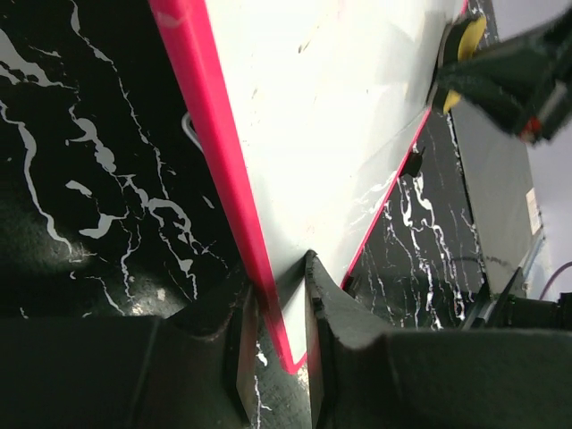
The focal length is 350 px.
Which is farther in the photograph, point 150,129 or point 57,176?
point 150,129

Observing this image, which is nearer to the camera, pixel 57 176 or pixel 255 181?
pixel 255 181

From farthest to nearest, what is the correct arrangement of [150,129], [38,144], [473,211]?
1. [473,211]
2. [150,129]
3. [38,144]

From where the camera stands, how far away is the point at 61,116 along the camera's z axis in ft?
0.529

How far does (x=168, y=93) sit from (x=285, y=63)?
13.6cm

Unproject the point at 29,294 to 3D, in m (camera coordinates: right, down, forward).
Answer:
(-0.112, 0.034, 0.150)

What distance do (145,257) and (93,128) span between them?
7.0cm

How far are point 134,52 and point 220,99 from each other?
15.2 centimetres

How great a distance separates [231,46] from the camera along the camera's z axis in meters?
0.065

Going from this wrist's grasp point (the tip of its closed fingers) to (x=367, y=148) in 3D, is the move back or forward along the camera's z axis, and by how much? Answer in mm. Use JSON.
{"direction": "forward", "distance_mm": 27}

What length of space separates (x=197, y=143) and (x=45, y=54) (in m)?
0.082

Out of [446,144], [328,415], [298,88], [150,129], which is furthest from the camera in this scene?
[446,144]

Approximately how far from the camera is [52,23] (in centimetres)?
16.0

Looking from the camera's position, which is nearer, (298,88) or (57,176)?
(298,88)

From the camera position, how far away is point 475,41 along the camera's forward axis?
27.4 cm

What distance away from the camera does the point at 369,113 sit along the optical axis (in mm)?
159

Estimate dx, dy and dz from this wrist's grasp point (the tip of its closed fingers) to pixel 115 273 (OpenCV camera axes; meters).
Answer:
(-0.084, 0.009, 0.025)

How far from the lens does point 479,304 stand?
493 mm

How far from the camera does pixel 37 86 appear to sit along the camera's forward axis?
0.511 feet

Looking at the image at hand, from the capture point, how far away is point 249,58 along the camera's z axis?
0.071 metres

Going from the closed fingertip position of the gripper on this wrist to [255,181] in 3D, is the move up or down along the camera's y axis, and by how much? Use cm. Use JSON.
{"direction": "up", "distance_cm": 2.8}

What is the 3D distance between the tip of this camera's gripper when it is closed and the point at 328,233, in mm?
27

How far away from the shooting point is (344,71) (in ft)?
0.383

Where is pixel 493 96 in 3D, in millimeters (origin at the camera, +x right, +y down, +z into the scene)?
(155, -91, 258)

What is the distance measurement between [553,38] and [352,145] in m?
0.163

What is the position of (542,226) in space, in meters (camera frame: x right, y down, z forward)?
(0.527, 0.018, 0.713)
